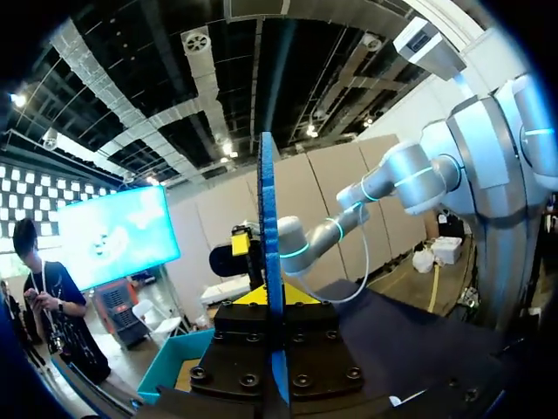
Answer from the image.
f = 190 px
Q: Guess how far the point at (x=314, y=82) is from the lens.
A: 435 centimeters
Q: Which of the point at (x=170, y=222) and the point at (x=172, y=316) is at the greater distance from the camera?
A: The point at (x=172, y=316)
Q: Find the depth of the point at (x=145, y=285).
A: 497 centimeters
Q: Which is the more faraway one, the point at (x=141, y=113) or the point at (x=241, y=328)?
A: The point at (x=141, y=113)
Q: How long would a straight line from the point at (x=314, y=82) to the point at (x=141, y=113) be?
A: 475 centimeters
